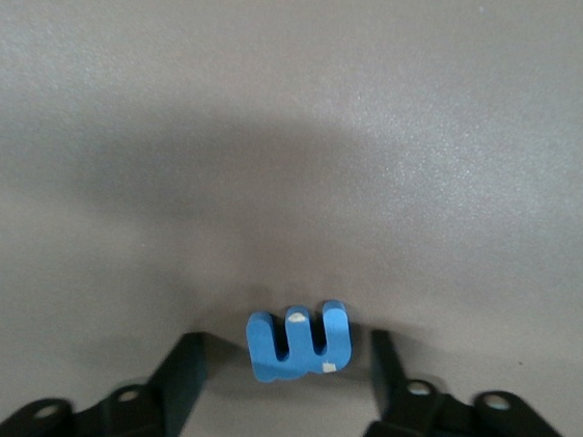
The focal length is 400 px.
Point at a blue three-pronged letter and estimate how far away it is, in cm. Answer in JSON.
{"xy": [298, 342], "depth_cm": 14.3}
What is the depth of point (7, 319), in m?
0.15
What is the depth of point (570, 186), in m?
0.14
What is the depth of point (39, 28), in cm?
13.9
